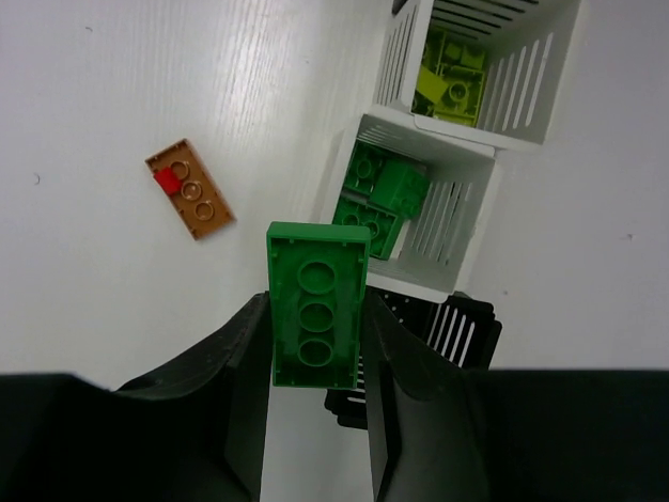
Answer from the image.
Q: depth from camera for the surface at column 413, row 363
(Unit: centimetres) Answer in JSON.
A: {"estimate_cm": 8.4}
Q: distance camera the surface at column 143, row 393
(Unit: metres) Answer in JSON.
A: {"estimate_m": 0.065}
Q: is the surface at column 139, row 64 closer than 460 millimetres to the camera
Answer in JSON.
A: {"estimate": true}
